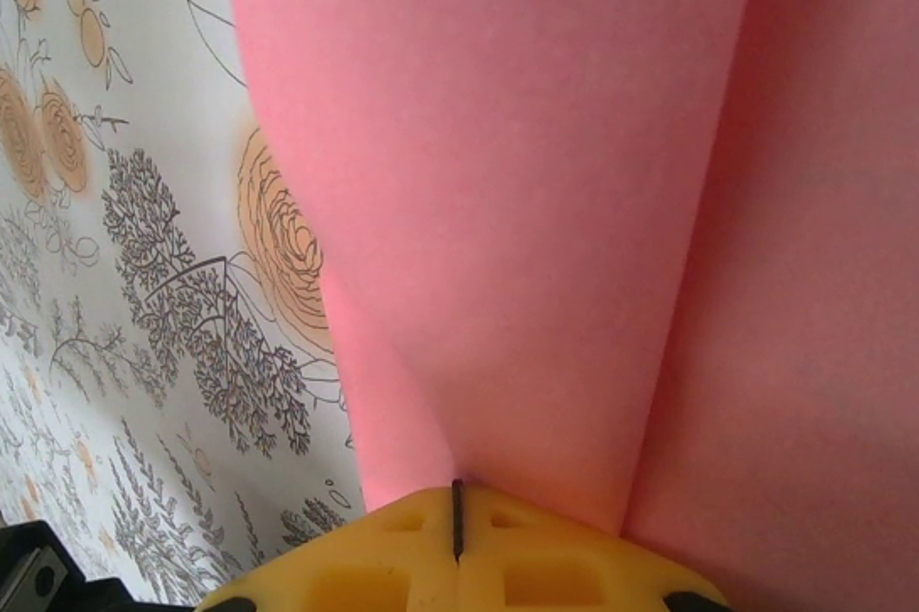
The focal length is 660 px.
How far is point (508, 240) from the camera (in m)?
0.069
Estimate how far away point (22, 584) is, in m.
0.137
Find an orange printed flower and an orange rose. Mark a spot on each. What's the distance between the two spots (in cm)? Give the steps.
Orange printed flower: pixel (19, 140), depth: about 19.8 cm
Orange rose: pixel (64, 145), depth: about 17.1 cm
Difference across the image: about 3.1 cm
Depth difference = 19.8 - 17.1 = 2.7 cm
Distance = sqrt(difference across the image^2 + depth difference^2) = sqrt(3.1^2 + 2.7^2) = 4.1 cm
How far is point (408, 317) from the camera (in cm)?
8.3
